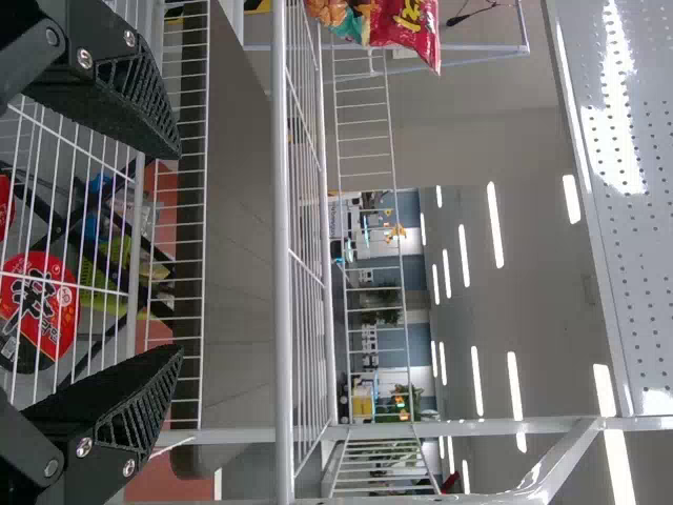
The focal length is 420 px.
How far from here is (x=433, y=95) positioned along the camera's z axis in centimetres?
167.3

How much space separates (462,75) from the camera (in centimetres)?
167.7

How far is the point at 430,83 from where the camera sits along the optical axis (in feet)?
5.524

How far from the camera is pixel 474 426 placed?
0.494m

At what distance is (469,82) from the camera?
5.467 ft

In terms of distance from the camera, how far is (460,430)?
19.49 inches

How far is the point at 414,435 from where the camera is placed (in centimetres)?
49.1
